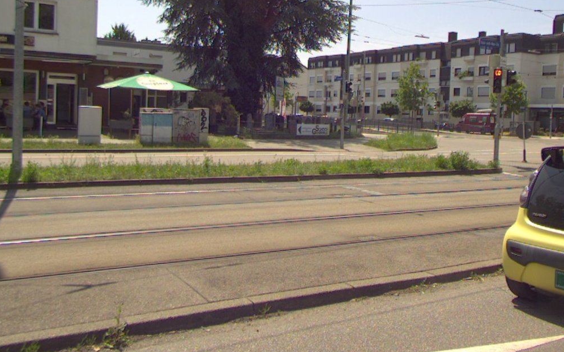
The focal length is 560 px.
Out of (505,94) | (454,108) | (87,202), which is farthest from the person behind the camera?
(454,108)

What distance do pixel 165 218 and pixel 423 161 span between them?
972 centimetres

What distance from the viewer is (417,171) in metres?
14.6

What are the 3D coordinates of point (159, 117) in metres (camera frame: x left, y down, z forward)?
(4.98, -2.31, 22.66)

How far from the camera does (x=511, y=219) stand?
4.87m

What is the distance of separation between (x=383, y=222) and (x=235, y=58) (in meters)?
31.4

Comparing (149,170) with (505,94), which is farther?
(505,94)

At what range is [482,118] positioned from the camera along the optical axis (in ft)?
216

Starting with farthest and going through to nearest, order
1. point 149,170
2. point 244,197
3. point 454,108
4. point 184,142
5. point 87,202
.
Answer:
point 454,108
point 184,142
point 149,170
point 244,197
point 87,202

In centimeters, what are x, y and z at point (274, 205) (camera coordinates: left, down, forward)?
(12, 43, 865)

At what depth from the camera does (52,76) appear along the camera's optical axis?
28.0 metres

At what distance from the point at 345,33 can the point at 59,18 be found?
2500 centimetres

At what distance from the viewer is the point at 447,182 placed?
12.7 m

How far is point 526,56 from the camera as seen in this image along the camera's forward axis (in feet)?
236

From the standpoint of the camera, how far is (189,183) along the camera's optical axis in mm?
10904

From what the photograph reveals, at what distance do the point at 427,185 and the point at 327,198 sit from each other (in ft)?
10.7

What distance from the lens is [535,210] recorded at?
187 inches

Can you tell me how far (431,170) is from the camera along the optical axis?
15003mm

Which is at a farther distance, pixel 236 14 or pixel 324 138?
pixel 236 14

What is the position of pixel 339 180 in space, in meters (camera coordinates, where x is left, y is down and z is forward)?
(-1.28, 0.08, 12.54)

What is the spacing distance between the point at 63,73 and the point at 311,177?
24715mm

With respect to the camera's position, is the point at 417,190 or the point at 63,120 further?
the point at 63,120

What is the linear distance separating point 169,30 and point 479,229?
36.7m
